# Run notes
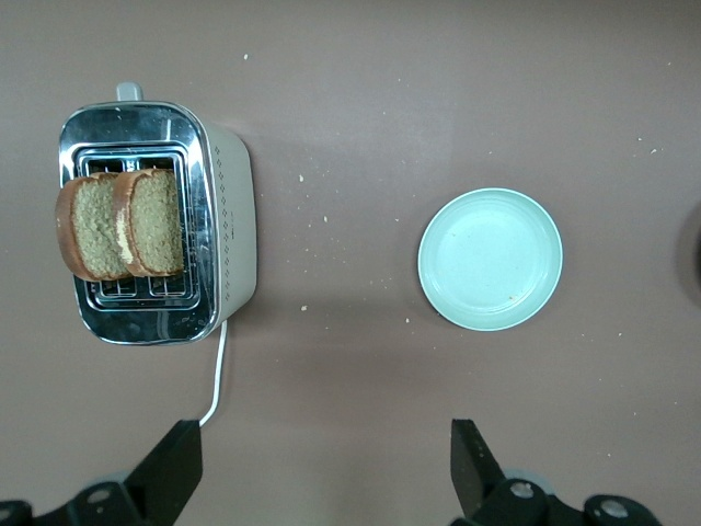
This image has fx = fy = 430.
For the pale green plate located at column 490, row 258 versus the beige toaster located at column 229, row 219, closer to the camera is the beige toaster.
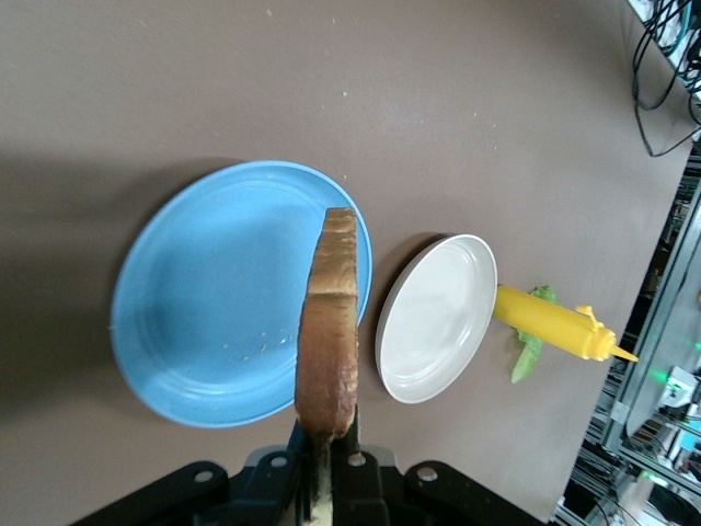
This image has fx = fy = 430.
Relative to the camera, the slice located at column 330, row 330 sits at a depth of 13.1 cm.
